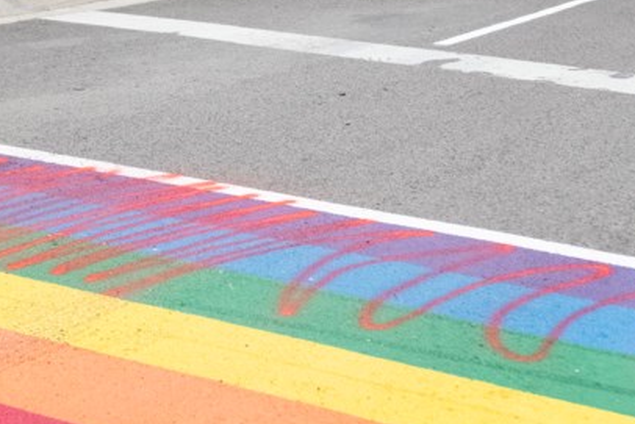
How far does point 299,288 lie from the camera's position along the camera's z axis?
5.37 meters

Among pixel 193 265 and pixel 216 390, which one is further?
pixel 193 265

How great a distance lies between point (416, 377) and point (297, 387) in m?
0.39

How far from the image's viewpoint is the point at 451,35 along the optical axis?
11.0 meters

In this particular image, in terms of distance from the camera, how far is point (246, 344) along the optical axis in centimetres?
482

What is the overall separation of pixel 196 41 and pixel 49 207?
4.34 meters

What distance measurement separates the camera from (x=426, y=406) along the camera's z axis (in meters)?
4.45

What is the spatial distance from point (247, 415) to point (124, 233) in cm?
177

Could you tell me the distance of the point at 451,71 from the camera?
31.5ft

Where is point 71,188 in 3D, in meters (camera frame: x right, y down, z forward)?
(-1.11, -0.10, 6.52)

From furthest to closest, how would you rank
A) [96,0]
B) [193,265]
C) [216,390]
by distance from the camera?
[96,0] > [193,265] > [216,390]

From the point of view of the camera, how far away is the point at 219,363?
4661 millimetres

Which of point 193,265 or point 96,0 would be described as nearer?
point 193,265

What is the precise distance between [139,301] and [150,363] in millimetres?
570

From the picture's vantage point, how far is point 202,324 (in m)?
4.99

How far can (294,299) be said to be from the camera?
207 inches

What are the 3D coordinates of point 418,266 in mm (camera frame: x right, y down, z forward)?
(386, 208, 5664)

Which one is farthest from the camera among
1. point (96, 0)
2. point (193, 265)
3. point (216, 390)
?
point (96, 0)

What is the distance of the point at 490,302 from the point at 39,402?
1.77m

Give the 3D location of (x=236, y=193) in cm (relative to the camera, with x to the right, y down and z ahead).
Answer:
(-36, -8, 658)

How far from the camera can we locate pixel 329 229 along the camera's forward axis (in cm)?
611

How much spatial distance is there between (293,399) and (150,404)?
1.41 ft
